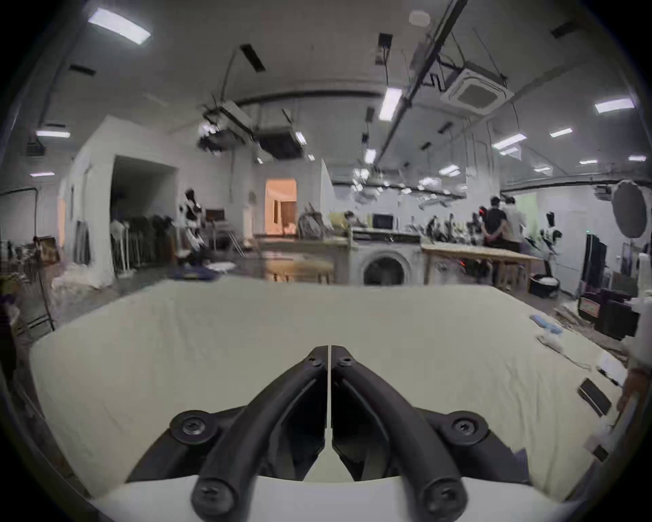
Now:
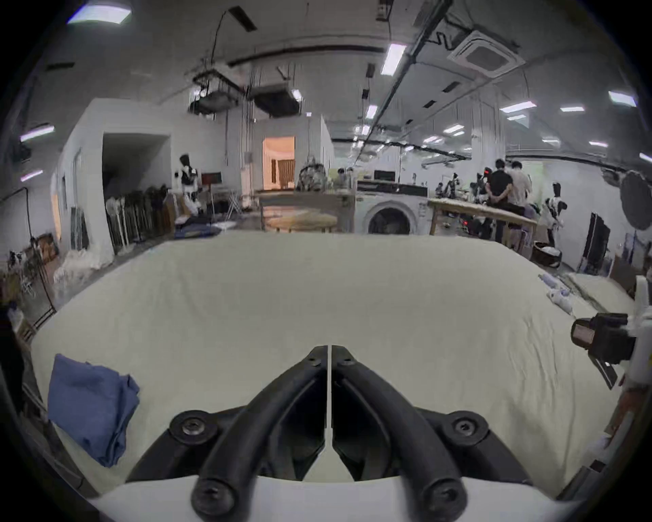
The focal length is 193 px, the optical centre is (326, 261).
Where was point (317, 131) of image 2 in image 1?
[318, 175]
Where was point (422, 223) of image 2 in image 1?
[415, 270]
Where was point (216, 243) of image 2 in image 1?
[214, 287]
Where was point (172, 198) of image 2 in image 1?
[175, 231]
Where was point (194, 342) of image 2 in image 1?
[191, 385]
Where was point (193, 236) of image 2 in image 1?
[192, 278]
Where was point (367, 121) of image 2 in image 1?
[366, 164]
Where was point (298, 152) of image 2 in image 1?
[299, 195]
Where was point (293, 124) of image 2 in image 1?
[296, 167]
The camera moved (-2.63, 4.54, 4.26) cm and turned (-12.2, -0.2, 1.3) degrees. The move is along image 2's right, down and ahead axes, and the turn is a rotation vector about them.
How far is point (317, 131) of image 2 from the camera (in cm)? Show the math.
Match in image 1: (318, 175)
Lens distortion: too large to triangulate
Depth by eye: about 538.7 cm
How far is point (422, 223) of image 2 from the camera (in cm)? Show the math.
Match in image 1: (415, 270)
Lens distortion: too large to triangulate
Depth by eye: about 145.0 cm
